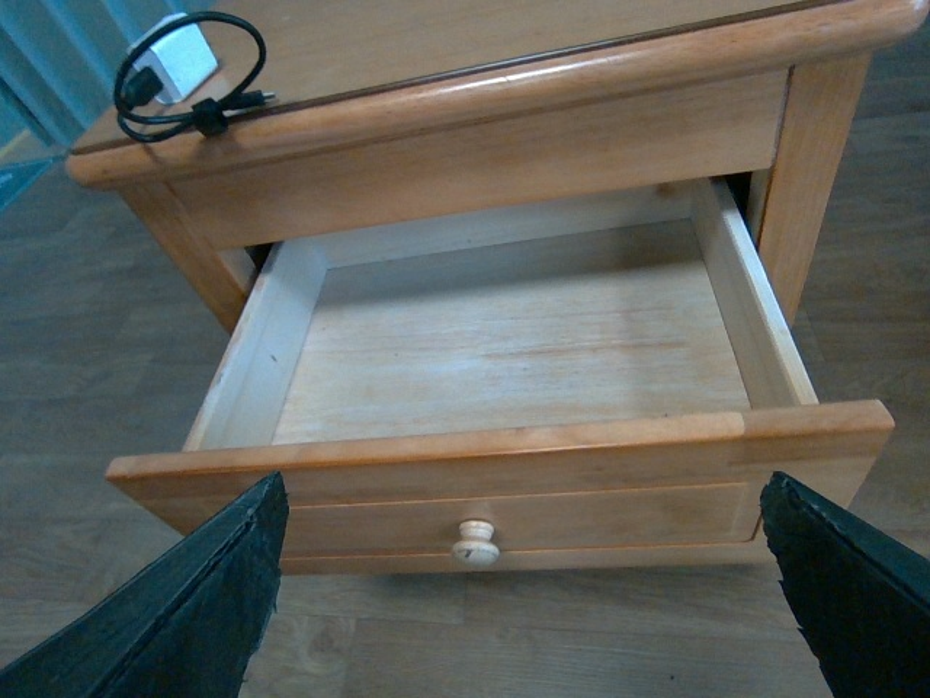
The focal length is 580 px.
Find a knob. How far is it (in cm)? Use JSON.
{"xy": [477, 540], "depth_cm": 30.3}
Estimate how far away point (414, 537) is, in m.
0.331
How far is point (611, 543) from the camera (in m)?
0.324
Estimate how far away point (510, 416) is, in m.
0.402
